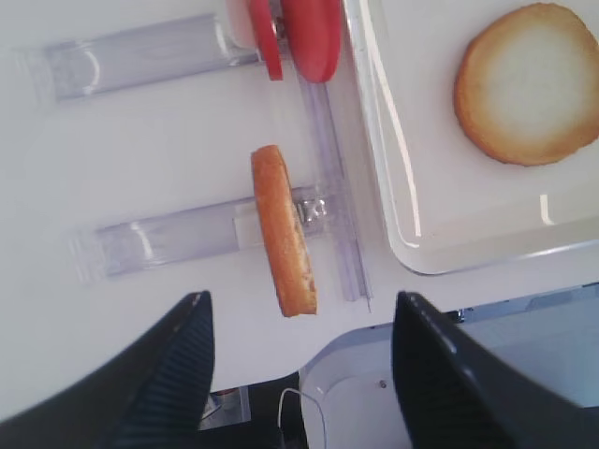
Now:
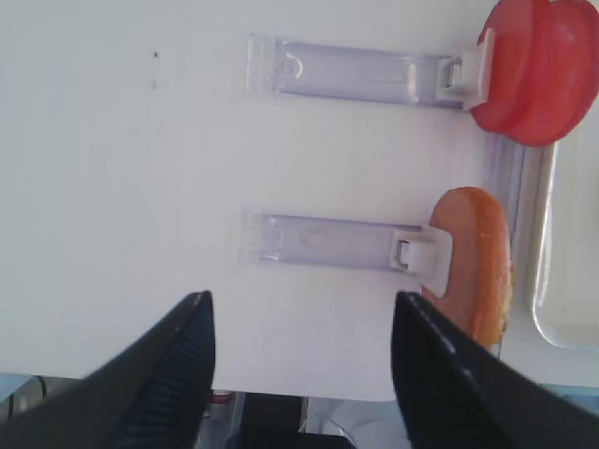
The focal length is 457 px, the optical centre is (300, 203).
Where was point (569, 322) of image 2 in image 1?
[443, 242]
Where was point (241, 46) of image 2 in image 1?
[11, 64]
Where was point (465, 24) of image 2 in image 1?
out of view
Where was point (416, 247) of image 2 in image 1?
[242, 221]
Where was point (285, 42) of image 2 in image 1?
[55, 45]
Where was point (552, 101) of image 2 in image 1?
[311, 30]
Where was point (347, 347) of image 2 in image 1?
[230, 334]
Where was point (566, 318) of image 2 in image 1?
[439, 239]
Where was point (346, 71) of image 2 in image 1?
[130, 56]
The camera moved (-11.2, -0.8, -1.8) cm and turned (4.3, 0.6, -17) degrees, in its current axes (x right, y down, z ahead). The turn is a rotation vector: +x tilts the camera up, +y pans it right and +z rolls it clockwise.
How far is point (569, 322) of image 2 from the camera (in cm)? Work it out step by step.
In image 1: (443, 242)
Lens distortion: small
Without the rotation = (443, 242) rotated by (-4.3, -0.6, 17) degrees = (417, 316)
Parallax in x = 417 - 569 = -152 px
Pixels from centre = 417 - 300 = 117 px
Depth = (focal length * move right - pixels from centre * move ahead) / parallax = (457 * (-11.2) - 117 * (-1.8)) / (-152) = (-5118.4 - (-210.6)) / (-152) = -4907.8 / (-152) = 32.3 cm
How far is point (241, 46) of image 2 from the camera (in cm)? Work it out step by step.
In image 1: (11, 64)
Lens distortion: small
Without the rotation = (11, 64) rotated by (-4.3, -0.6, 17) degrees = (59, 23)
Parallax in x = 59 - 241 = -182 px
Pixels from centre = 59 - 300 = -241 px
Depth = (focal length * move right - pixels from centre * move ahead) / parallax = (457 * (-11.2) - (-241) * (-1.8)) / (-182) = (-5118.4 - 433.8) / (-182) = -5552.2 / (-182) = 30.5 cm
